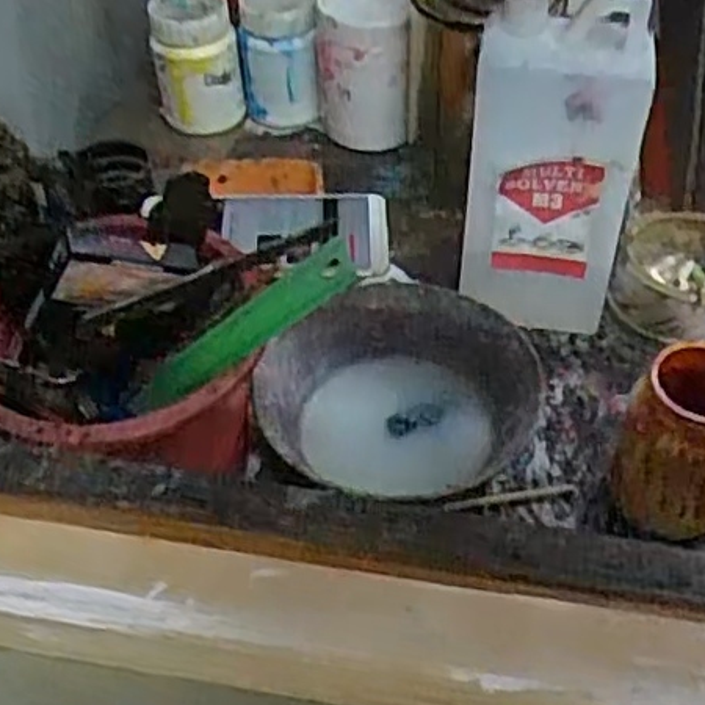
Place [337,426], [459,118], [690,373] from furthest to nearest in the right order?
[459,118] → [337,426] → [690,373]

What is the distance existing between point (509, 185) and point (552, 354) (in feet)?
0.413

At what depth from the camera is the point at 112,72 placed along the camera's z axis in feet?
2.957

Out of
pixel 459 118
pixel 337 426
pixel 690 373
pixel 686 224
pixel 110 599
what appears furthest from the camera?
pixel 459 118

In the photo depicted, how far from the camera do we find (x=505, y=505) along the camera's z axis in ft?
1.822

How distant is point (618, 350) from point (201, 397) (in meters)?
0.315

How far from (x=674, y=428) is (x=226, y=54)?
476mm

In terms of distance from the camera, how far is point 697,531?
55.9 cm

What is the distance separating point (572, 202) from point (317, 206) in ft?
0.553

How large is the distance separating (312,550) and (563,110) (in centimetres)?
29.7

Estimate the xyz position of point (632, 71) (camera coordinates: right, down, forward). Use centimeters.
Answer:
(15.1, -15.2, 52.7)

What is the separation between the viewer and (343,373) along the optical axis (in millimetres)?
579

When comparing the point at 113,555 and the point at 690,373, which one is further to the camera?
the point at 690,373

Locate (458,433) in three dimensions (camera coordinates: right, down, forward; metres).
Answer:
(0.062, 0.048, 0.579)

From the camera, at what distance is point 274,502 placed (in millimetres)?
380

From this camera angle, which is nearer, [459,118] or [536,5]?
[536,5]

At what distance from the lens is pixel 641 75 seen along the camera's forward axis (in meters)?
0.524

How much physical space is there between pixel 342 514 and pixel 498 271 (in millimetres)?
297

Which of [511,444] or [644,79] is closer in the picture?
[644,79]

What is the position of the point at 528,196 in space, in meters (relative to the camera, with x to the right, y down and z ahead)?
(0.105, -0.092, 0.582)

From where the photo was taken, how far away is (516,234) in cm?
60.6

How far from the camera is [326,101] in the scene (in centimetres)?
81.4

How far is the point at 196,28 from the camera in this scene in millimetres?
766
